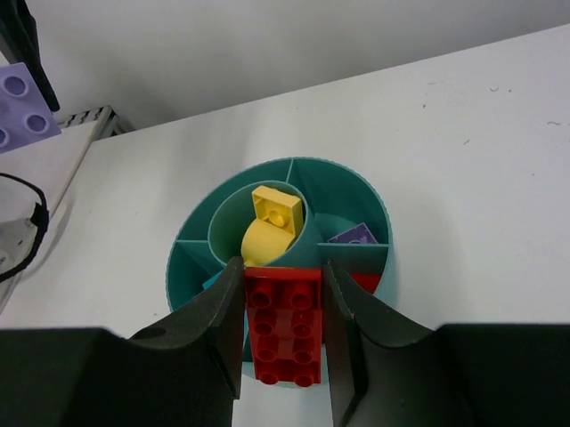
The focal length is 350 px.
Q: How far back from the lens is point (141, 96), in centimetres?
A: Point (141, 96) lies at roughly 59.7 cm from the camera.
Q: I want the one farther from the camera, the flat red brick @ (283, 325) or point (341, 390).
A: Depth comparison of the flat red brick @ (283, 325) and point (341, 390): the farther is the flat red brick @ (283, 325).
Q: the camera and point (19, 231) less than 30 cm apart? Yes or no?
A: No.
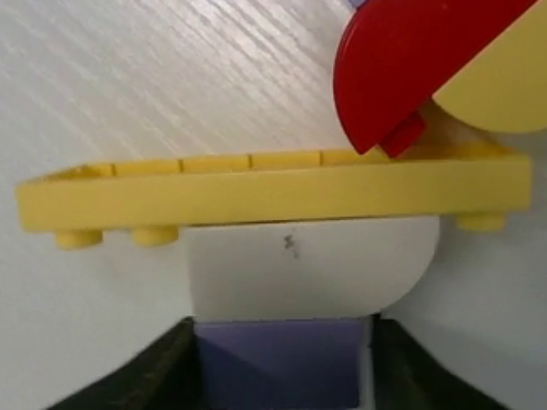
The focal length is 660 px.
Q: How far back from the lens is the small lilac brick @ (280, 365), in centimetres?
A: The small lilac brick @ (280, 365) lies at roughly 13.3 cm from the camera.
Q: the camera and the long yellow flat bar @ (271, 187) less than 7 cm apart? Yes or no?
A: No.
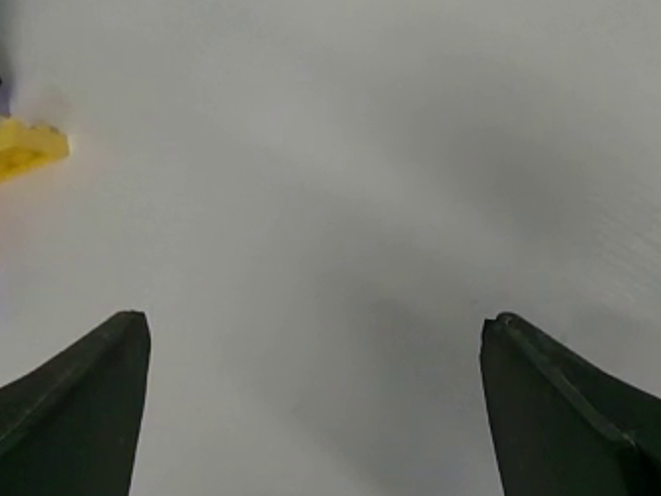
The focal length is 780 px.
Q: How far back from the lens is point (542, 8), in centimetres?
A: Point (542, 8) lies at roughly 25.5 cm from the camera.
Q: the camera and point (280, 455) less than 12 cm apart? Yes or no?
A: No.
